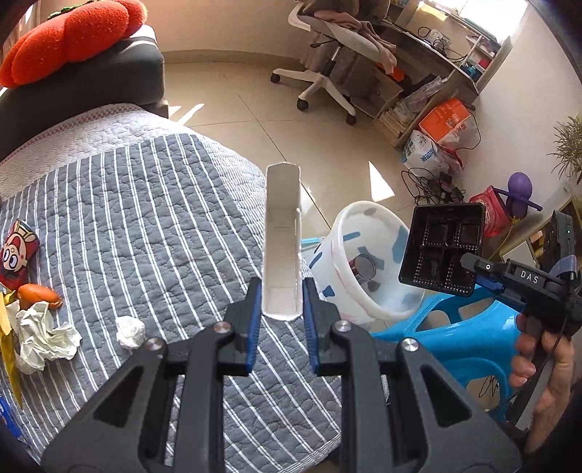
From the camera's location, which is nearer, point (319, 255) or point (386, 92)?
point (319, 255)

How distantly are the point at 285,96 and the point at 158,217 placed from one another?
112.1cm

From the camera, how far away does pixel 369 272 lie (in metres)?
0.399

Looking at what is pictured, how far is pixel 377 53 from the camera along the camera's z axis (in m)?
0.739

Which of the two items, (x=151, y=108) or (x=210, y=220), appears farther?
(x=151, y=108)

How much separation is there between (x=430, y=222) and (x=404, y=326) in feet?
1.071

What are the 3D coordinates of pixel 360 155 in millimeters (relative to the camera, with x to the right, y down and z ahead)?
(390, -360, 1009)

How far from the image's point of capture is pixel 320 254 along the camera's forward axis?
1.050 feet

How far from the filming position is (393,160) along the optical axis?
1.139 meters

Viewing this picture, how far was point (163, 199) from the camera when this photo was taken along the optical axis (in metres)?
0.260

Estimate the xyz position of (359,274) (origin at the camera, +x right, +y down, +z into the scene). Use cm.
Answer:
(14.6, 8.5, 39.0)

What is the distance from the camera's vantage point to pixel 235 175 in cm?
31.4

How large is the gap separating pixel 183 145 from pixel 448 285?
413 millimetres

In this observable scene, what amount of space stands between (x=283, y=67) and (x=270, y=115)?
0.820 metres

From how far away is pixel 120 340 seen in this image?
0.154 metres

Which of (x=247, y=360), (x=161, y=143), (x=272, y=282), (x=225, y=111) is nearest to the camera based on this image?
(x=247, y=360)

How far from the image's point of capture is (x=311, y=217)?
69.8 centimetres

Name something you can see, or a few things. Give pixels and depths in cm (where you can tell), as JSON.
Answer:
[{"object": "small wad", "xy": [130, 331], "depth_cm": 16.2}, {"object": "blue stool", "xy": [462, 328]}, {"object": "red snack packet", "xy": [18, 251]}, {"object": "bed", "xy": [153, 204], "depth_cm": 25.2}, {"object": "white bin", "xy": [367, 262], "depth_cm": 40.3}, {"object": "white carton", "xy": [282, 233], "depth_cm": 12.3}]
